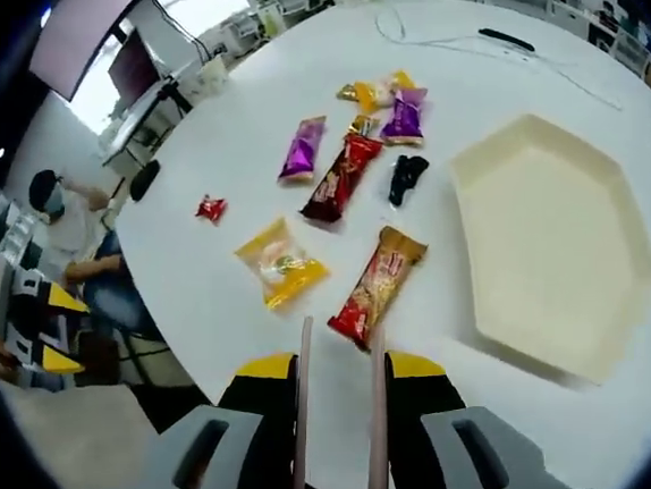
Looking at the surface at (226, 210) and the surface at (406, 370), what sits nearer the lens is the surface at (406, 370).
Along the camera's viewing axis, the surface at (208, 197) is 265 millimeters out.
From the surface at (406, 370) to the surface at (226, 165) it is 314 millimeters.
The straight-line distance between the surface at (208, 197) and the surface at (341, 70) is 272 millimeters.
Measured from the camera, the surface at (504, 201) is 146 millimeters away.
